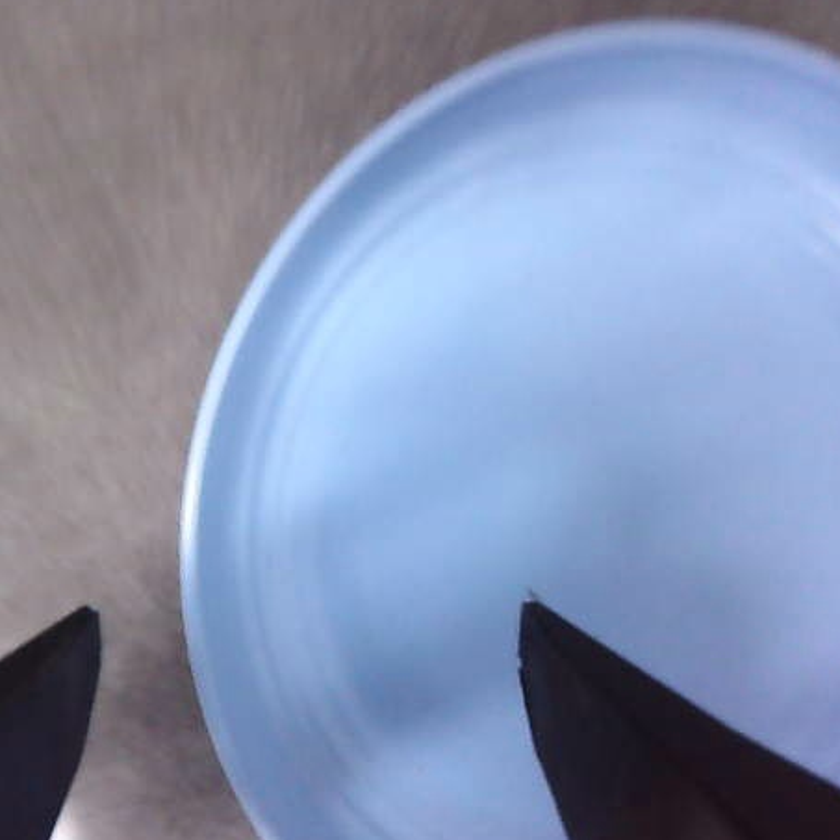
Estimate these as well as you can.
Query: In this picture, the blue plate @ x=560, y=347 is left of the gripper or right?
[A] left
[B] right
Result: [B]
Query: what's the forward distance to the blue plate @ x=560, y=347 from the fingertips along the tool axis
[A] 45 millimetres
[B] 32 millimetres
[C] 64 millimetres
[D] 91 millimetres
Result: [C]
